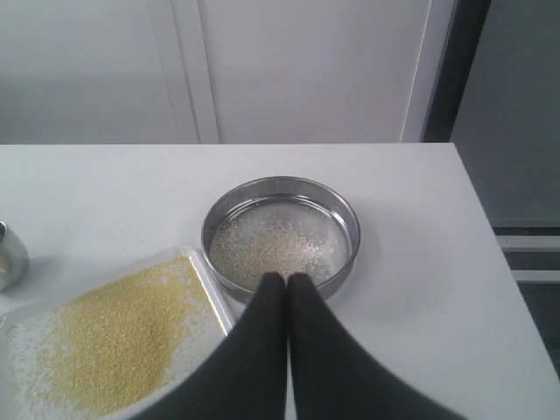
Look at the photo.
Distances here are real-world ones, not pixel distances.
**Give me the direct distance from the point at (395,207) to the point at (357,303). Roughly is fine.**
approximately 18cm

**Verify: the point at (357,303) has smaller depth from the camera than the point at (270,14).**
yes

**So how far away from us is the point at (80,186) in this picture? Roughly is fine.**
approximately 70cm

